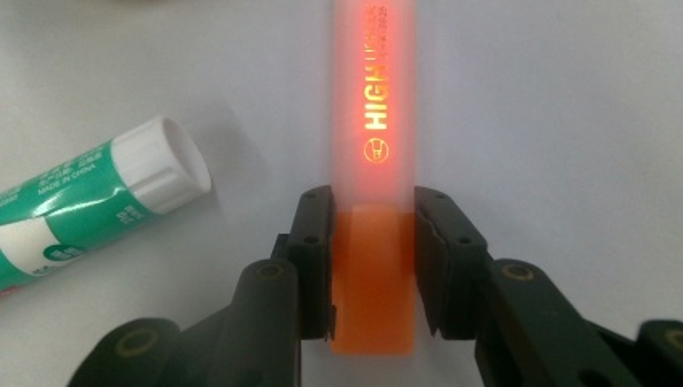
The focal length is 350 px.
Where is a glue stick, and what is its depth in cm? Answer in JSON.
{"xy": [140, 174], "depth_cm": 8.9}
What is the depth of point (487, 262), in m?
0.07
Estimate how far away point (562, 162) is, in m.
0.11
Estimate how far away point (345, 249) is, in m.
0.08
